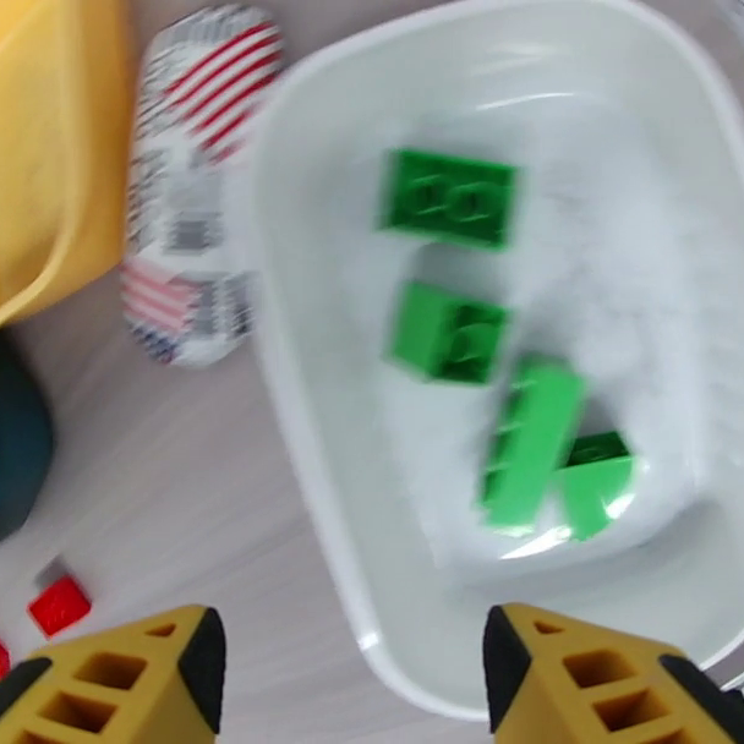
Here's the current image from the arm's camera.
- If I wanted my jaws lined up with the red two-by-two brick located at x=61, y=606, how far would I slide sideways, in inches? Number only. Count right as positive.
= -8
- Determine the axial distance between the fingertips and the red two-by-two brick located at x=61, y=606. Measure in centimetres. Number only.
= 12
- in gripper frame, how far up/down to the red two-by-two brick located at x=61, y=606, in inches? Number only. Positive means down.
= 7
